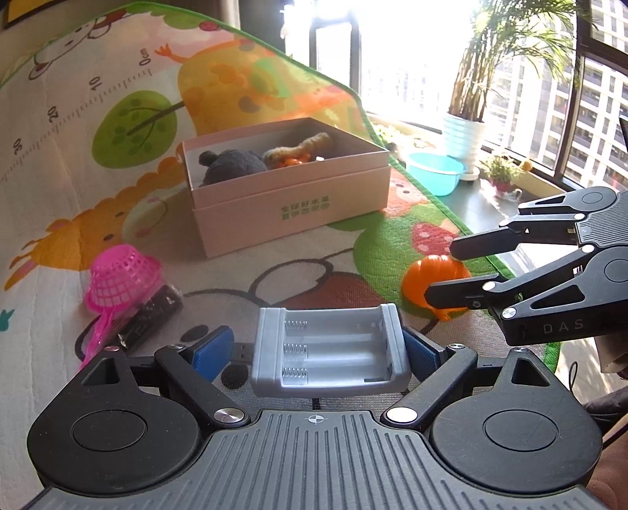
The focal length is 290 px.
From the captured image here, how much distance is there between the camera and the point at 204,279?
23.6cm

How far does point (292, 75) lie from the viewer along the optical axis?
503 millimetres

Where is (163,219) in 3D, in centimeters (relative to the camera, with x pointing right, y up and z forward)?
(-18.2, 4.9, 31.9)

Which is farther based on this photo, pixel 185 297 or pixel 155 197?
pixel 155 197

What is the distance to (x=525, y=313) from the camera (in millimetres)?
107

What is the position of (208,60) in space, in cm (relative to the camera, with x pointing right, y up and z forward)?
(-19.8, 37.0, 42.9)

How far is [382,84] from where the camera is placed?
7.636 ft

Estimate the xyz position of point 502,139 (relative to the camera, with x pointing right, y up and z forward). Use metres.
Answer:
(1.306, 0.839, 1.618)

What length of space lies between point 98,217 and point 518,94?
2.187 meters

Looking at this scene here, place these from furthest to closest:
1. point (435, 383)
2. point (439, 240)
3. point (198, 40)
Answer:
1. point (198, 40)
2. point (439, 240)
3. point (435, 383)

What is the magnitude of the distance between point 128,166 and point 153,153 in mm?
47

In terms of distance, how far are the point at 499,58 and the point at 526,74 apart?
0.264 m

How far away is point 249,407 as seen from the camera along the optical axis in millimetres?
151

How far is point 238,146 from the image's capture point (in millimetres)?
377

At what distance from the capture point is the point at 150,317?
0.183m

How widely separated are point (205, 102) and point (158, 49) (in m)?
0.166

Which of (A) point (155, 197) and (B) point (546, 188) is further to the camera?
(B) point (546, 188)

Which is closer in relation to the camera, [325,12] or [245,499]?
[245,499]

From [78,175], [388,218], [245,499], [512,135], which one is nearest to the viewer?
[245,499]

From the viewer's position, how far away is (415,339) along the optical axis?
0.118m

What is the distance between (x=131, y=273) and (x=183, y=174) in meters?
0.250

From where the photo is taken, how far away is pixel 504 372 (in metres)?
0.072

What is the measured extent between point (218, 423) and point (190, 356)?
4.3 cm
